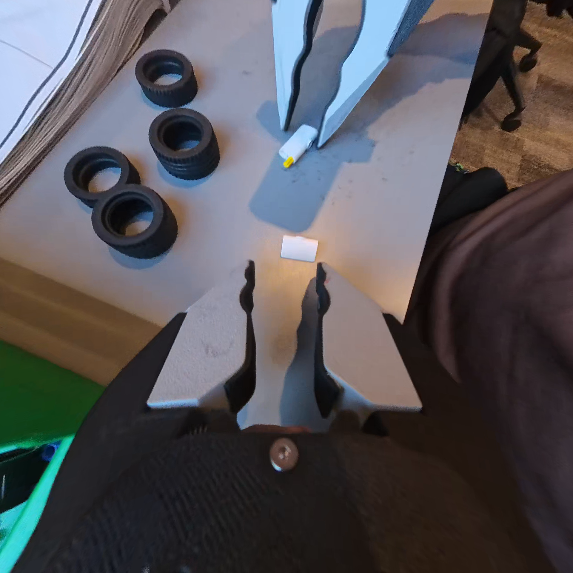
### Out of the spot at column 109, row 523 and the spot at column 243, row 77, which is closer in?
The spot at column 109, row 523

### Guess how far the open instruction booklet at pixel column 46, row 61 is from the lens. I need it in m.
0.166 meters

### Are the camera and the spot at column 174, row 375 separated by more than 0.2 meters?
No

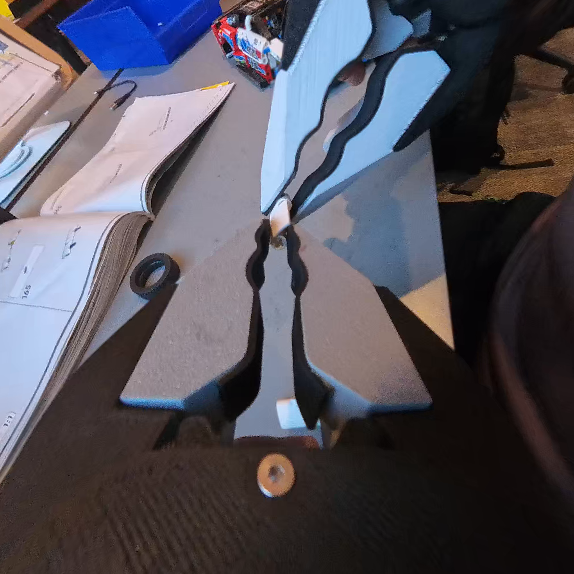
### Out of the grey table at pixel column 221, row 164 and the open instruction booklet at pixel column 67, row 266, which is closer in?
The open instruction booklet

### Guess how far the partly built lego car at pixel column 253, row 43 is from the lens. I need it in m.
0.376 meters

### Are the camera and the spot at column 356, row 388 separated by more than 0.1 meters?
No

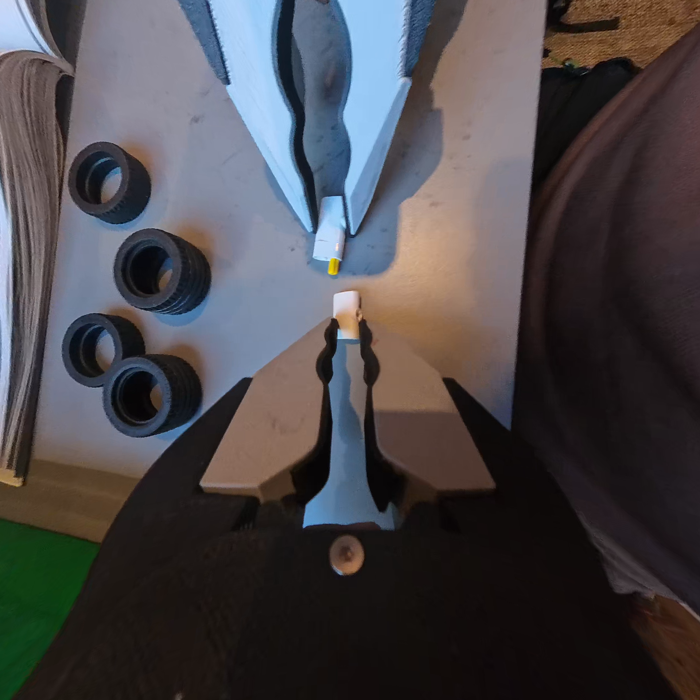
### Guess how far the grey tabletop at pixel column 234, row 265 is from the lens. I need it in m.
0.168 meters

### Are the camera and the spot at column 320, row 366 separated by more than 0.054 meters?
Yes

